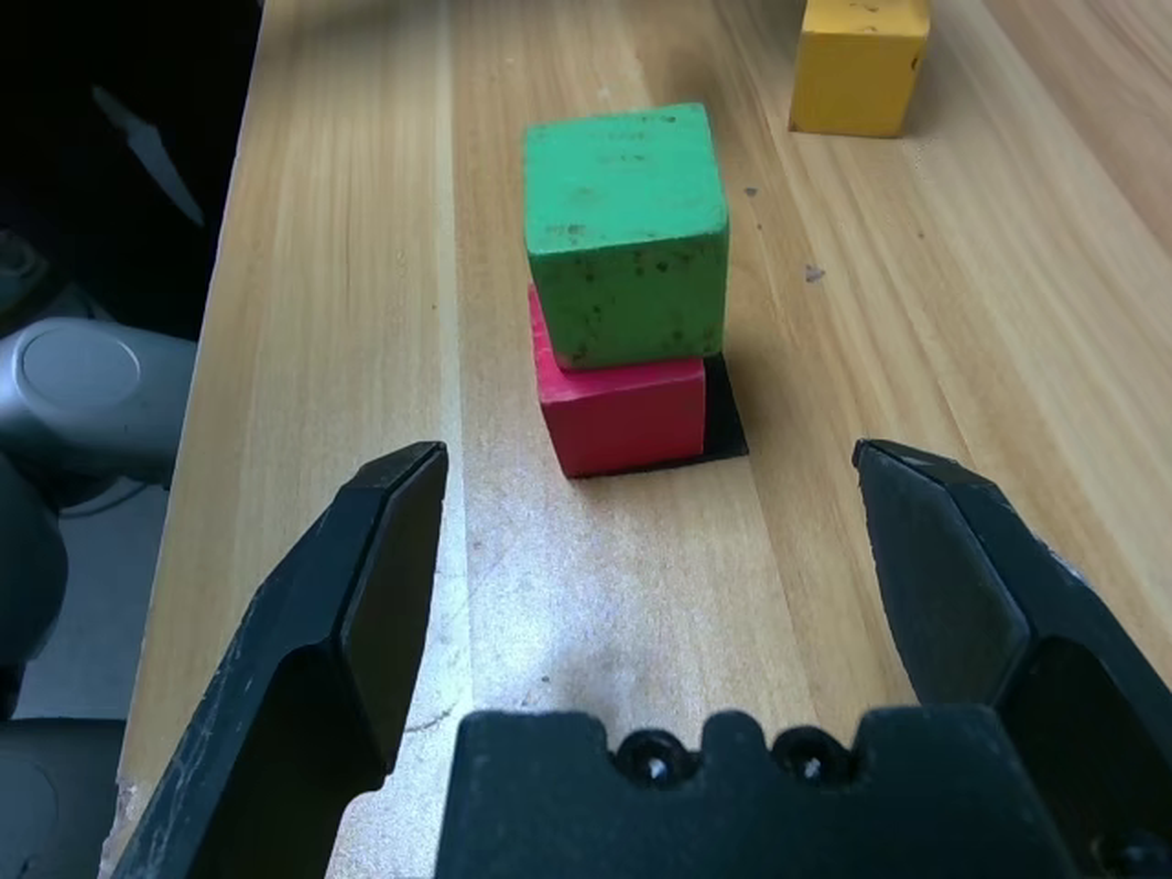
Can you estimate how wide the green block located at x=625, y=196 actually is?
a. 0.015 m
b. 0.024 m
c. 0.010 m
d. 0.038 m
d
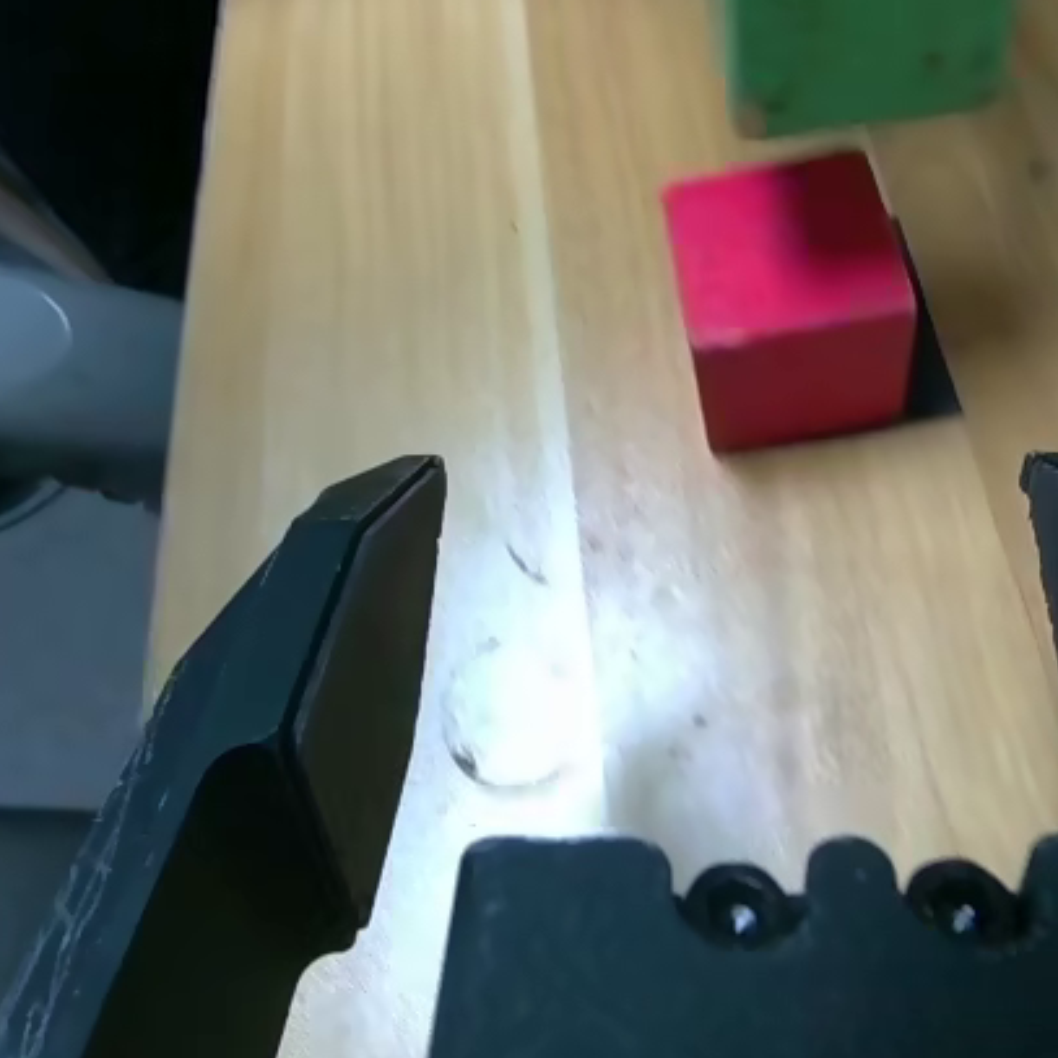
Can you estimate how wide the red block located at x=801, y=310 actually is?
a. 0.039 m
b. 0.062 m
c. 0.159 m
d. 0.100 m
a
